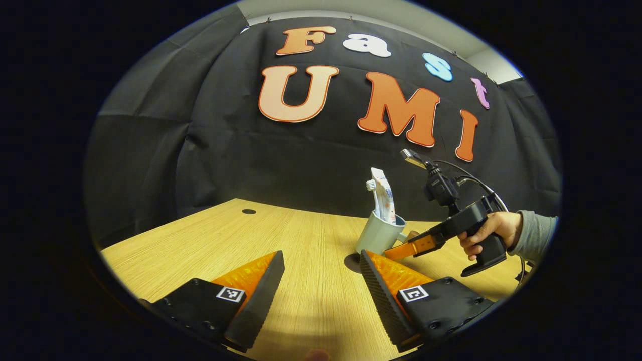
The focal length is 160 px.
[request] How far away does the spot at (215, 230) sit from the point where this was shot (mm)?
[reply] 373 mm
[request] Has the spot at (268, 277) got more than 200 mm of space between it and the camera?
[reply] Nope
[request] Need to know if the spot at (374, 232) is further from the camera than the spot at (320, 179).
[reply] Nope
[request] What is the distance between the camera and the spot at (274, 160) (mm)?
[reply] 630 mm
